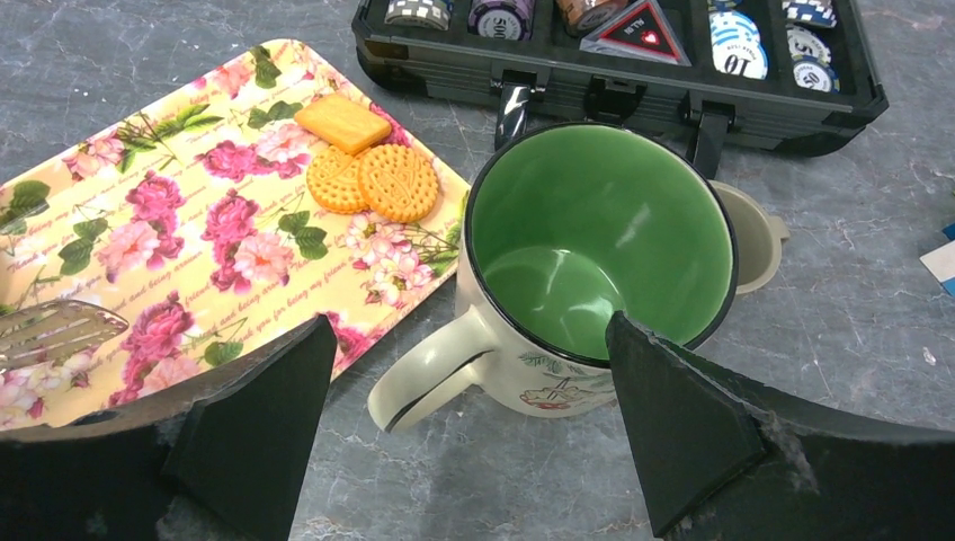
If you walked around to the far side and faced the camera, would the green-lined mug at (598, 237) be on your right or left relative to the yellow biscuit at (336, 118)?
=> left
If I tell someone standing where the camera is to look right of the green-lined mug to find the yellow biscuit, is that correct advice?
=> no
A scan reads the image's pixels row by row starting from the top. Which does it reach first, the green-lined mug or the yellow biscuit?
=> the yellow biscuit
